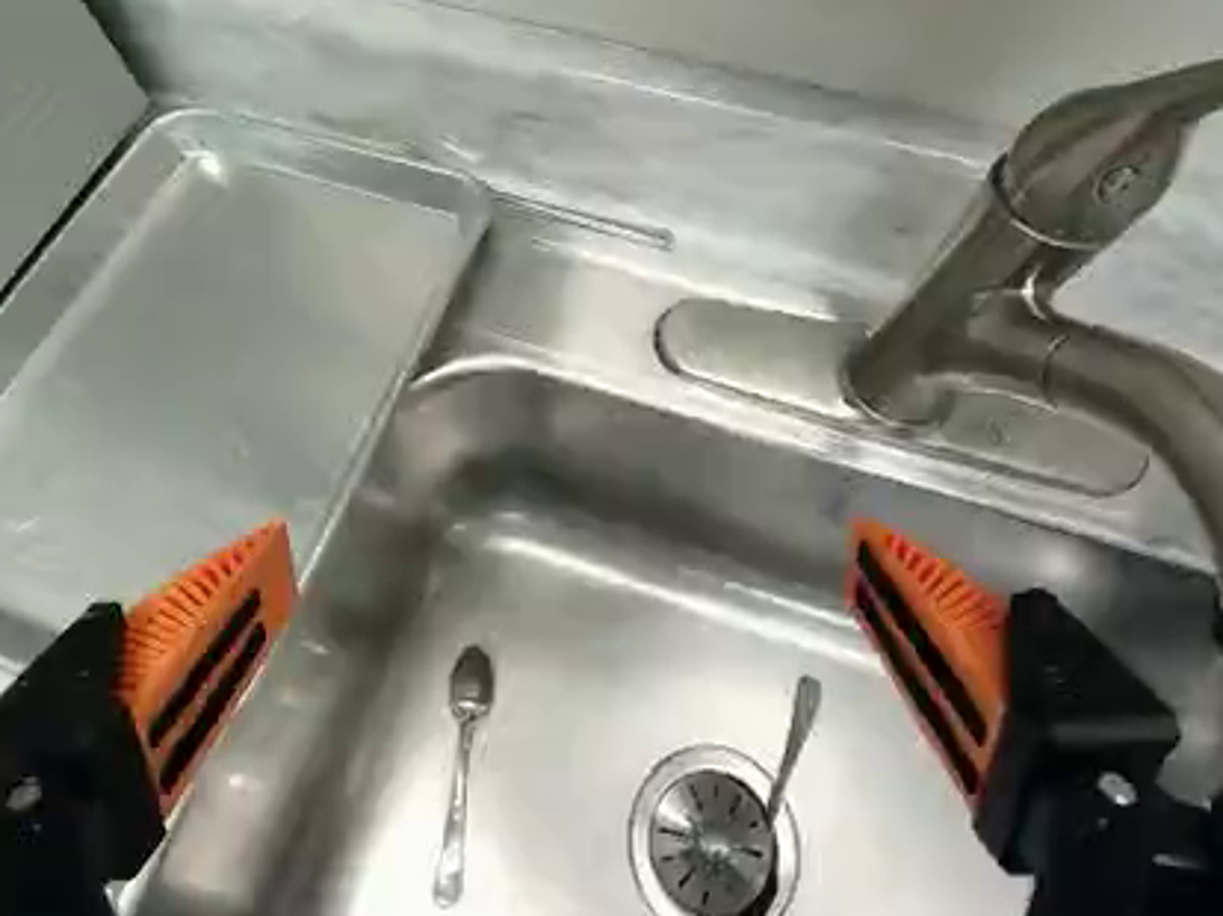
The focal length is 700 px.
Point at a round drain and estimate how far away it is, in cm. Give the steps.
Pixel: (704, 855)
Edge pixels: (632, 860), (795, 833)
Size in the image = sqrt((795 - 632)^2 + (860 - 833)^2) = 165 px
Real size ≈ 11.0 cm
Distance = focal length * real size / size in the image = 700 * 11.0 / 165 = 46.7 cm
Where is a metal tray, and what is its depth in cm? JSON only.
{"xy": [187, 376], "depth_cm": 38.5}
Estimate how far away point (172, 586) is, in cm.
14.8
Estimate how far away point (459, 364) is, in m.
0.39
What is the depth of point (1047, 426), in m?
0.36
